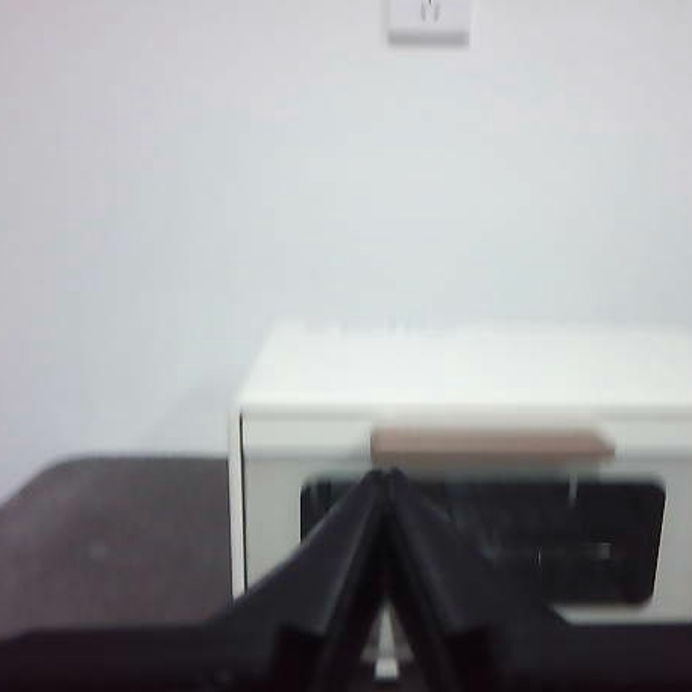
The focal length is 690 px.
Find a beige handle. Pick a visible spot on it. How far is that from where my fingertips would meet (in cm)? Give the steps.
Where the fingertips would meet: at (388, 518), depth ≈ 12.3 cm
Beige handle: at (396, 446), depth ≈ 38.0 cm
Forward = object depth − fingertip depth = 38.0 − 12.3 = 25.7 cm
Right of the fingertips ≈ 0.7 cm
Down from the fingertips ≈ 2.2 cm
Straight-line distance = √(forward² + right² + down²) = √(25.7² + 0.7² + 2.2²) = 25.8 cm
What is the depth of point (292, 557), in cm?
9.6
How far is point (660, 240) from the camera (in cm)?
77.0
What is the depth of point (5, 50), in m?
0.72
